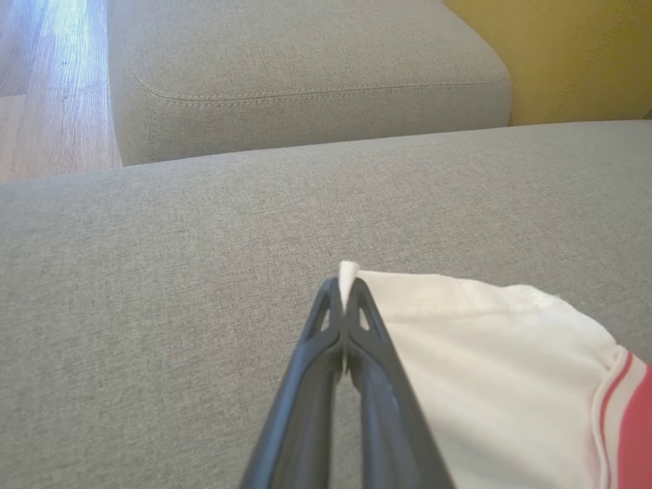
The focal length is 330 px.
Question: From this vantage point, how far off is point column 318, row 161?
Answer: Maybe 26.9 centimeters.

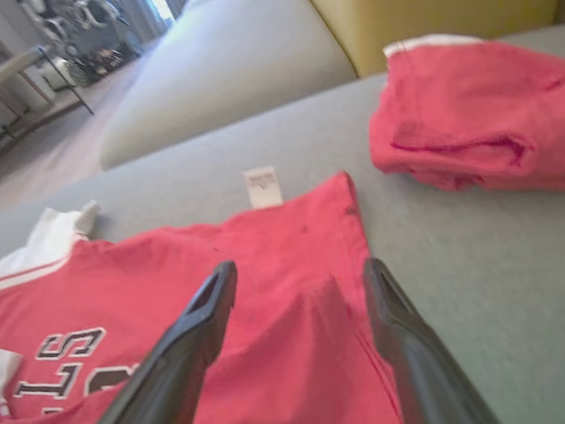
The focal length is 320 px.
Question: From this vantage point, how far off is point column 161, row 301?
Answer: Maybe 24.1 centimeters.

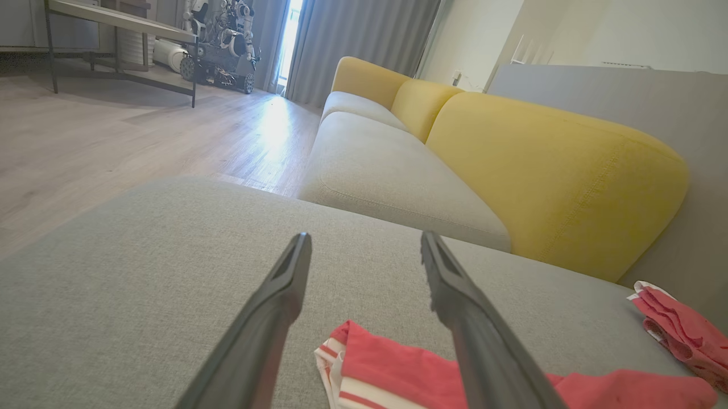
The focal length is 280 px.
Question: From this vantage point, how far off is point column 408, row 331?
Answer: Maybe 26.4 centimeters.

